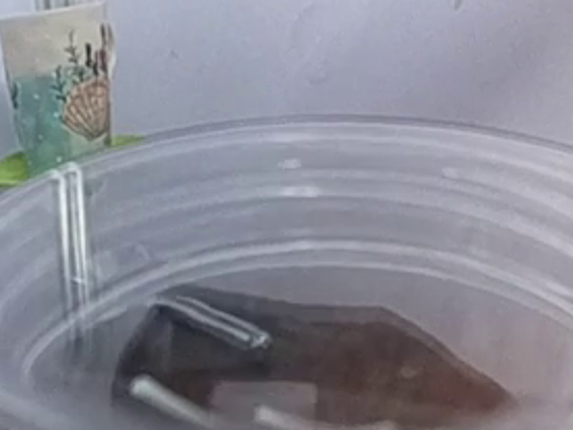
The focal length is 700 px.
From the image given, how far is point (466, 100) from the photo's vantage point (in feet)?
1.913

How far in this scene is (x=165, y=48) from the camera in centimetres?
68.4

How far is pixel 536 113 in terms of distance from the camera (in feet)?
1.843

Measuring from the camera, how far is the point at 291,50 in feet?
2.075

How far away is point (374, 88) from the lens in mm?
611

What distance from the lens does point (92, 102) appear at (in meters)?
0.550
